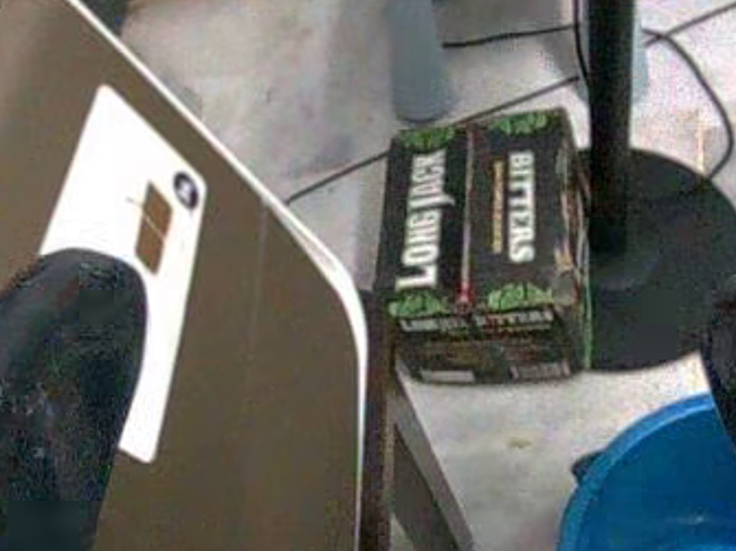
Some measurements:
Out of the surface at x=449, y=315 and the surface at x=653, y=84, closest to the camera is the surface at x=449, y=315.
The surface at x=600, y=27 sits seventy-four centimetres from the camera.
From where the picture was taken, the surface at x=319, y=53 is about one hundred twenty-five centimetres away.
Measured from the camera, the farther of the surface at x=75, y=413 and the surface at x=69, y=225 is the surface at x=69, y=225.
